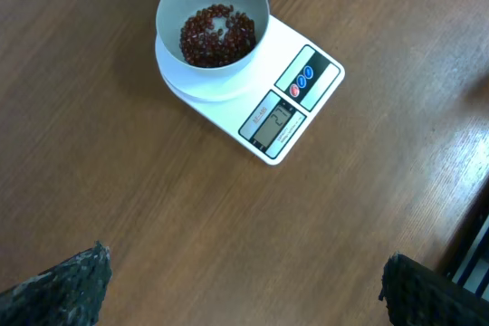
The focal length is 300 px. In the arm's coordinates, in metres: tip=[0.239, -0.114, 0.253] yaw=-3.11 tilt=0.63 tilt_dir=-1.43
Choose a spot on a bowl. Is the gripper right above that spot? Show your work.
Bowl: at (167, 17)
Where the gripper would land: (268, 228)
Gap right in the picture ≈ -0.110 m
Gap up in the picture ≈ 0.231 m
Picture right, in the arm's axes = (cos(yaw), sin(yaw)) = (cos(-3.11), sin(-3.11)) = (-1.000, -0.032)
Picture up, in the arm's axes = (-sin(yaw), cos(yaw)) = (0.032, -1.000)
Move = gap right × picture right + gap up × picture up = -0.110 × (-1.000, -0.032) + 0.231 × (0.032, -1.000) = (0.117, -0.227) m
New position = tip + move = (0.239, -0.114) + (0.117, -0.227) = (0.356, -0.341) m
Length of the move = √(0.117² + (-0.227)²) = 0.255 m
Lined up (within 0.02 m)? 0.255 ≥ 0.02, so no
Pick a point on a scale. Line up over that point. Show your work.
Scale: at (262, 103)
Where the gripper would land: (268, 228)
Gap right in the picture ≈ -0.006 m
Gap up in the picture ≈ 0.147 m
Picture right, in the arm's axes = (cos(yaw), sin(yaw)) = (cos(-3.11), sin(-3.11)) = (-1.000, -0.032)
Picture up, in the arm's axes = (-sin(yaw), cos(yaw)) = (0.032, -1.000)
Move = gap right × picture right + gap up × picture up = -0.006 × (-1.000, -0.032) + 0.147 × (0.032, -1.000) = (0.011, -0.147) m
New position = tip + move = (0.239, -0.114) + (0.011, -0.147) = (0.250, -0.261) m
Length of the move = √(0.011² + (-0.147)²) = 0.147 m
Lined up already (within 0.02 m)? 0.147 ≥ 0.02, so no
